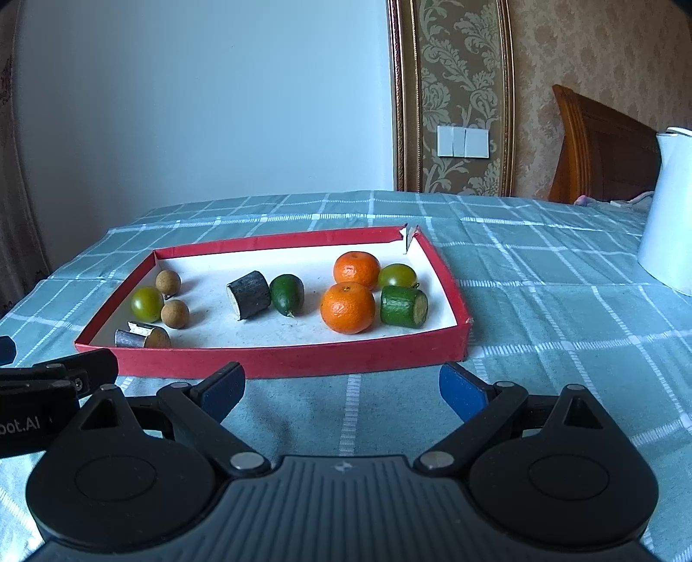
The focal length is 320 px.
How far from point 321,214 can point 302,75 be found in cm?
49.4

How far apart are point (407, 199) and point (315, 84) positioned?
0.443 meters

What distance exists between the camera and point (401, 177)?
81.6 cm

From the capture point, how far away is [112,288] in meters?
0.340

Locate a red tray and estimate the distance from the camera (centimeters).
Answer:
[281,359], 20.0 centimeters

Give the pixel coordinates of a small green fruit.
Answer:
(286, 294)

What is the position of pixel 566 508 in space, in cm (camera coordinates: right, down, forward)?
(3.8, 3.8, 3.6)

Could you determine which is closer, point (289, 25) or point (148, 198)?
point (289, 25)

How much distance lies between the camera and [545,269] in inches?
13.01

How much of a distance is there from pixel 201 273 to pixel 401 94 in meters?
0.669

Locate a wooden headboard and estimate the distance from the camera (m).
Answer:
(601,147), 0.805 m

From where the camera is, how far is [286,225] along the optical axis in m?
0.486

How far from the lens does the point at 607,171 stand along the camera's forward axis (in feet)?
2.751

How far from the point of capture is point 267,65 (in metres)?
0.685

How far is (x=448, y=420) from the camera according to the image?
0.573ft

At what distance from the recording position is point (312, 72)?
2.340ft

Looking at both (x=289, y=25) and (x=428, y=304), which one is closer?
(x=428, y=304)

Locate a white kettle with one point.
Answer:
[668, 212]

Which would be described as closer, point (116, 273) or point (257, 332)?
point (257, 332)

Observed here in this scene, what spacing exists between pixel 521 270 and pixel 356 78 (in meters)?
0.701

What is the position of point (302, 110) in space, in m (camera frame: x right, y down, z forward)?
(-0.110, -0.472, 0.762)
